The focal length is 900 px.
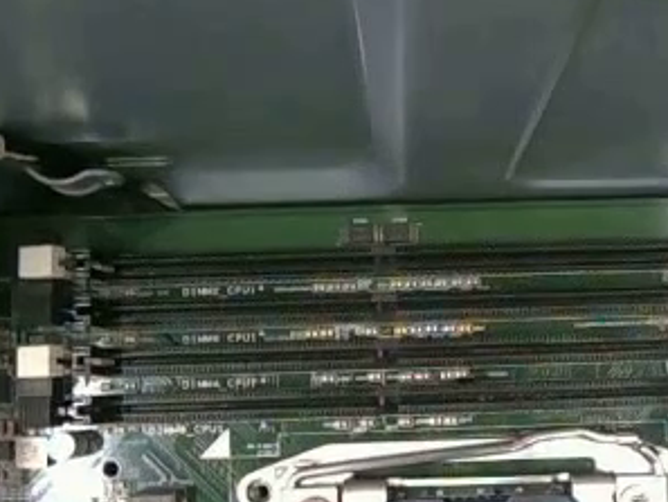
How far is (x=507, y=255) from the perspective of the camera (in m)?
0.197

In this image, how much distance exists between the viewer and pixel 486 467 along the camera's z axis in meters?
0.188

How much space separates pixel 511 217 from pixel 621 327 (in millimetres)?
35

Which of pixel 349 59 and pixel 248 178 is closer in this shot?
pixel 349 59

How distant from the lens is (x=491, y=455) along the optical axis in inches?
7.44

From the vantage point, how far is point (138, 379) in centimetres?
19.8

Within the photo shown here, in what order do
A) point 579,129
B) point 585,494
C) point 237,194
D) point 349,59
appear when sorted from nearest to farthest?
point 349,59 < point 579,129 < point 585,494 < point 237,194

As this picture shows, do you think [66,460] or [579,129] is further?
[66,460]

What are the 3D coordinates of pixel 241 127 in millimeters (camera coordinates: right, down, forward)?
(-16, -21, 161)

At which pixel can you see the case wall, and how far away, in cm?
[286, 16], 11.4 cm

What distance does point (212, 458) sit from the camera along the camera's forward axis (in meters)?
0.197

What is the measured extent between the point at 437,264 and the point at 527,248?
0.067 feet

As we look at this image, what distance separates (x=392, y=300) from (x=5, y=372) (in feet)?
0.283

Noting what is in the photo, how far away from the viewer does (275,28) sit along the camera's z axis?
0.389ft

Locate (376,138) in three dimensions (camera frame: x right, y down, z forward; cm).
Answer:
(0.8, -2.0, 16.3)

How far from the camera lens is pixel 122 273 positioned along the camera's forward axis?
0.202 metres

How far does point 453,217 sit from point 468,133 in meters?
0.044

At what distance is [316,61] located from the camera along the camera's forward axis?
12.9 centimetres
